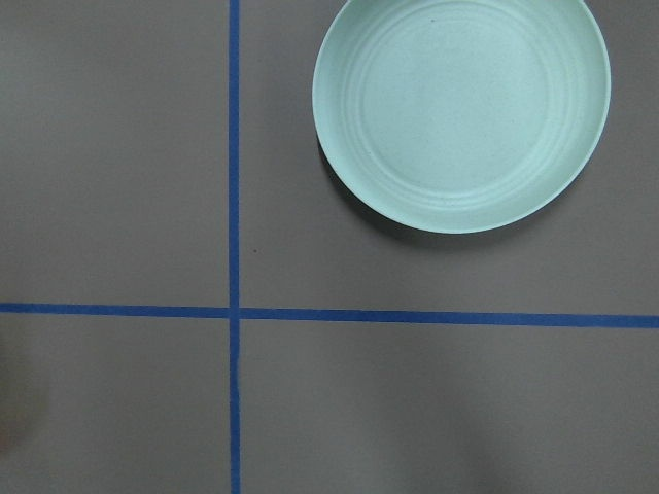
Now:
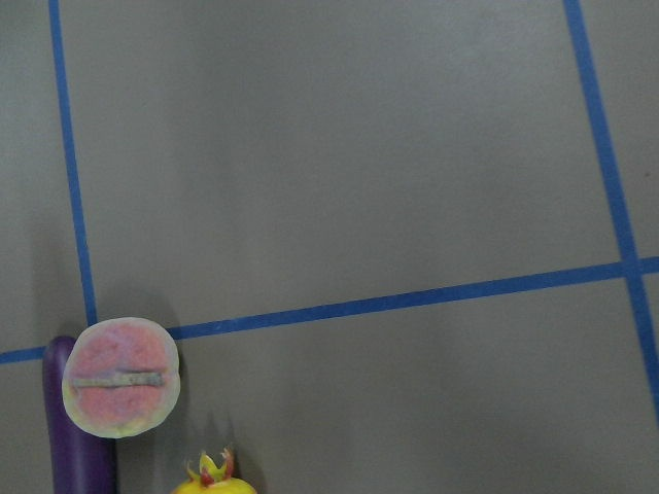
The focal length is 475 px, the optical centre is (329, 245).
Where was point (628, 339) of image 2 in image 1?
[223, 359]
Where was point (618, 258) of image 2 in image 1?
[226, 305]
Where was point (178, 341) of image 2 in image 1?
out of view
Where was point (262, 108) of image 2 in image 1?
[21, 150]
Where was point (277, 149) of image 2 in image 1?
[27, 183]
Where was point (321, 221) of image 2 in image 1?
[49, 242]
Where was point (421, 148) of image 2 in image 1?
[121, 203]
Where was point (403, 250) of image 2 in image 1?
[97, 274]
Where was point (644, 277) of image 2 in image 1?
[240, 321]
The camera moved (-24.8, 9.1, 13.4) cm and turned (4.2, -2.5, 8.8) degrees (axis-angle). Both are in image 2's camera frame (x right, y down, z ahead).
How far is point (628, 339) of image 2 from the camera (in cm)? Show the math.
In image 1: (223, 359)
Lens distortion: small
Without the rotation = (223, 359) rotated by (-4.2, 2.5, -8.8) degrees = (264, 409)
Disparity in x = 264 - 628 = -364 px
Pixels from centre = 264 - 329 = -65 px
Depth = (focal length · move right - pixels from centre · move ahead) / disparity = (475 · (-24.8) - (-65) · 13.4) / (-364) = (-11780 - (-871)) / (-364) = -10909 / (-364) = 30.0 cm
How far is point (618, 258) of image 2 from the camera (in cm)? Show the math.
In image 1: (226, 305)
Lens distortion: small
Without the rotation = (226, 305) rotated by (-4.2, 2.5, -8.8) degrees = (259, 354)
Disparity in x = 259 - 618 = -359 px
Pixels from centre = 259 - 329 = -70 px
Depth = (focal length · move right - pixels from centre · move ahead) / disparity = (475 · (-24.8) - (-70) · 13.4) / (-359) = (-11780 - (-938)) / (-359) = -10842 / (-359) = 30.2 cm
